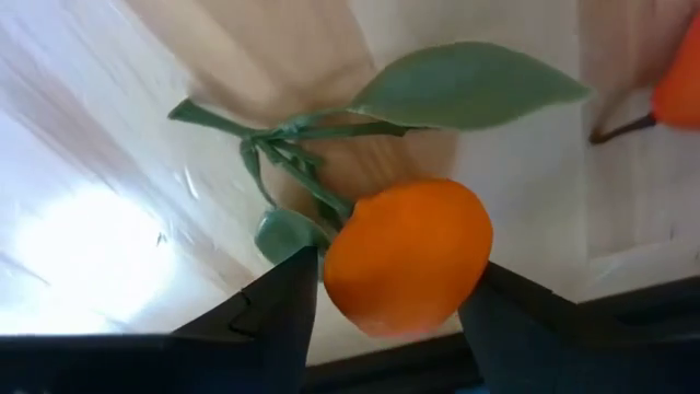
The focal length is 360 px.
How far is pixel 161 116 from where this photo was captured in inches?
3.50

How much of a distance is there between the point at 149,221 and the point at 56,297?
64 mm

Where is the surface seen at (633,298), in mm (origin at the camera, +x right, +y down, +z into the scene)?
(116, 40, 144)

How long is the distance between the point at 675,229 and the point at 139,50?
17.1 cm

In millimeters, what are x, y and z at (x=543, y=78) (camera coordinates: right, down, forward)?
(44, -29, 82)

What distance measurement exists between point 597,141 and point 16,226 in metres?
0.177

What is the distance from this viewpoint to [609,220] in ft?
0.387

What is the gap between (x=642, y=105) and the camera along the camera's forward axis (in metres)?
0.090

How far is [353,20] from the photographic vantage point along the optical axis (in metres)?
0.076

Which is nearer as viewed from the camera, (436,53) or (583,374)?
(583,374)

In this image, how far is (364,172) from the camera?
0.102 m

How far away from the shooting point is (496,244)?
0.124 meters

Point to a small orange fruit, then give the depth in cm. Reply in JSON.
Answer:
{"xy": [405, 257], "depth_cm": 8.0}

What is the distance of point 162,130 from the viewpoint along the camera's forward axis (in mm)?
91

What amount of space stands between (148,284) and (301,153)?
3.35 inches

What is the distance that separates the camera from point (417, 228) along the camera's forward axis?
79mm

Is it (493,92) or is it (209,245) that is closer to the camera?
(493,92)

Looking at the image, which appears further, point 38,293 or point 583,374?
point 38,293
